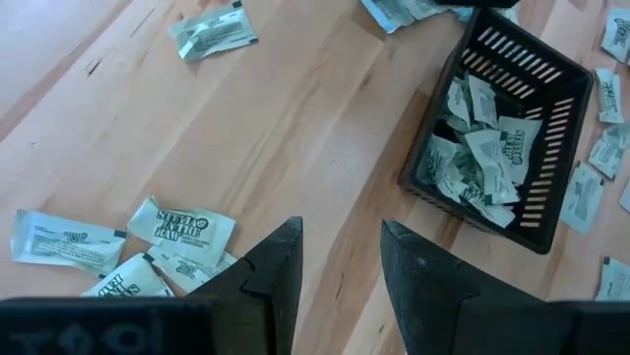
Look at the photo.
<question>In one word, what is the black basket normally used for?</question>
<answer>Storage</answer>
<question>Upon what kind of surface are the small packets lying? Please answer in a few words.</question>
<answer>A light wooden surface.</answer>
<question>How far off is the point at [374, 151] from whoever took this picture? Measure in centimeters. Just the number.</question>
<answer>25.9</answer>
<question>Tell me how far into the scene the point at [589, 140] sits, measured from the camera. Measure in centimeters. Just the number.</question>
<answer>30.8</answer>
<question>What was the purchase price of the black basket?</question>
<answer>The photo cannot show that.</answer>
